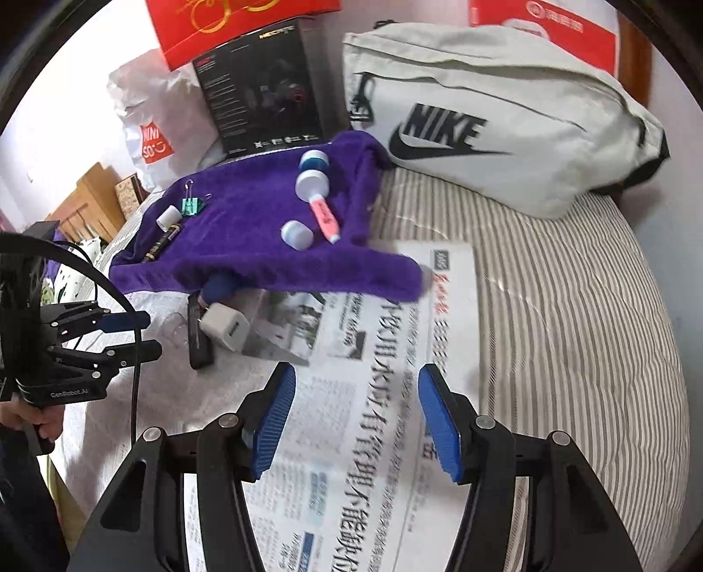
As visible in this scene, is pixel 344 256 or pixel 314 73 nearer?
pixel 344 256

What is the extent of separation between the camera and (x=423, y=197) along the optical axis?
0.279 metres

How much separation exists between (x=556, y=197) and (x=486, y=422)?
254mm

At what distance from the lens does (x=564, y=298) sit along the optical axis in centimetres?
17.8

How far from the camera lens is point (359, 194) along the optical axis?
23.6cm

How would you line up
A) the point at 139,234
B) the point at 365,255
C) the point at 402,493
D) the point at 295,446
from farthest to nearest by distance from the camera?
1. the point at 139,234
2. the point at 365,255
3. the point at 295,446
4. the point at 402,493

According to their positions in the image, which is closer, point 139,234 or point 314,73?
point 139,234

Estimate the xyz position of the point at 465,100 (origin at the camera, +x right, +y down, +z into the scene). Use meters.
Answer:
(0.111, -0.186, 0.206)

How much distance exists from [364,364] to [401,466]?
0.071 m

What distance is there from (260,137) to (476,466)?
20.56 inches

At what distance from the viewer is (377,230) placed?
0.255 metres

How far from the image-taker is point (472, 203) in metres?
0.264

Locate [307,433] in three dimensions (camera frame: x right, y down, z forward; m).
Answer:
(-0.027, 0.090, 0.147)

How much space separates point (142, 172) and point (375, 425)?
0.644 m

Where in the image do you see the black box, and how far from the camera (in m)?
[264, 88], 0.337 m

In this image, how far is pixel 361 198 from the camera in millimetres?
232

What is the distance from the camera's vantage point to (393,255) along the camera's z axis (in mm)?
188

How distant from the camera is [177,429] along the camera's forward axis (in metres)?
0.154
